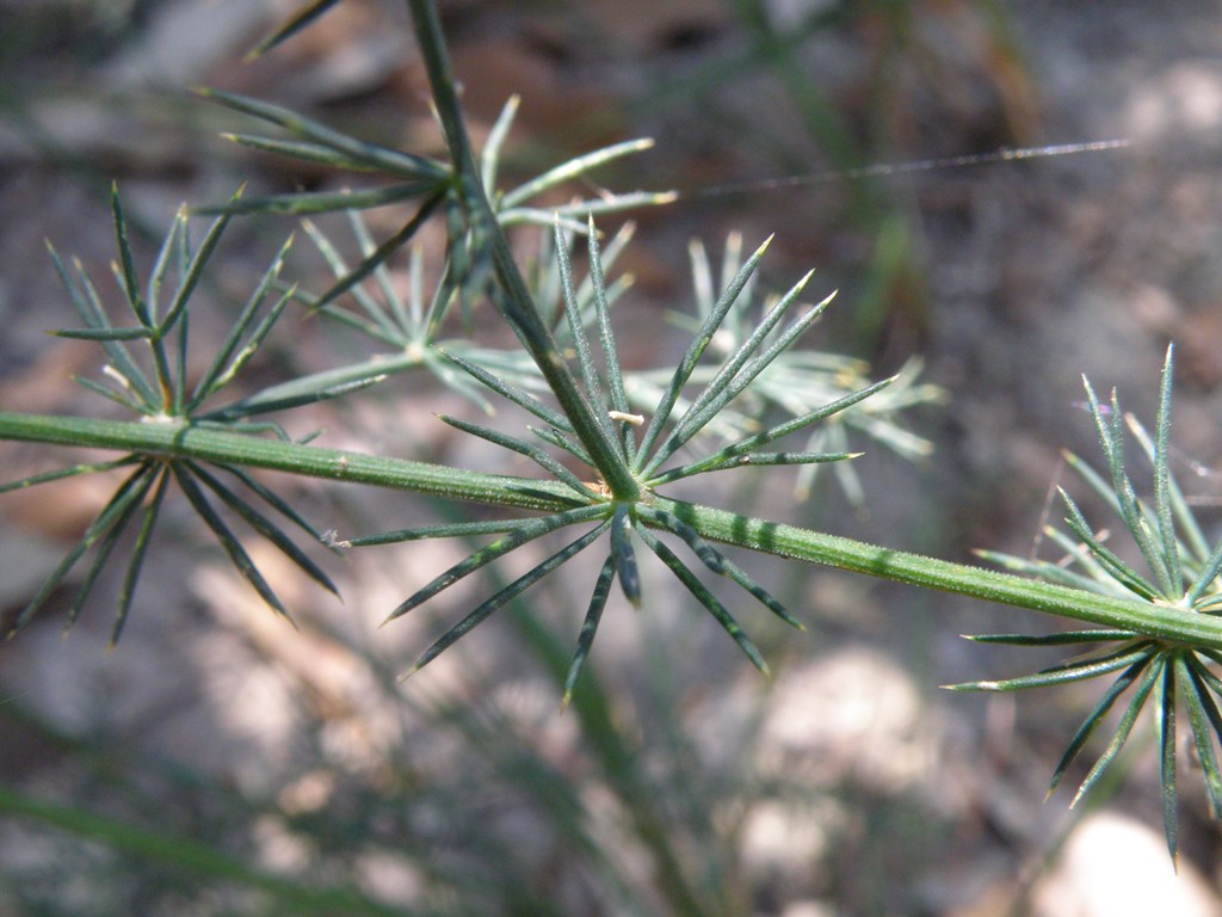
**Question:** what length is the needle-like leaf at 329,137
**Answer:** 0.013m

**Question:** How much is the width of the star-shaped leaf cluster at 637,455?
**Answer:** 0.024m

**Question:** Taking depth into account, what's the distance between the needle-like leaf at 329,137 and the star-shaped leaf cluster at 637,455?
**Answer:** 0.027m

